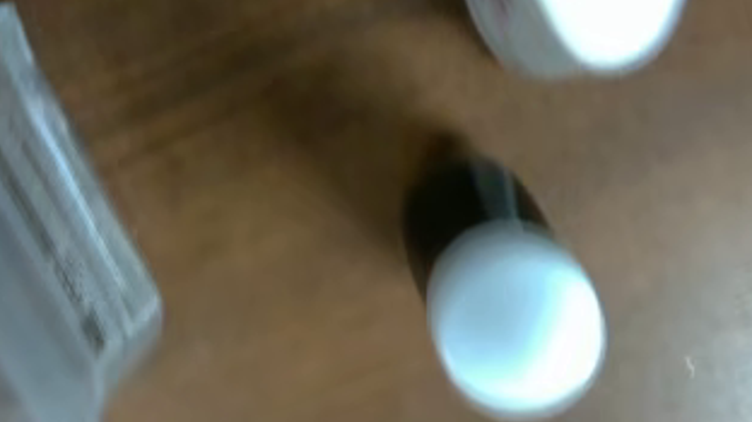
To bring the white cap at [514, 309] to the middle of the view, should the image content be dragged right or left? left
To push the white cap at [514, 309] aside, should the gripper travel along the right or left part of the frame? right
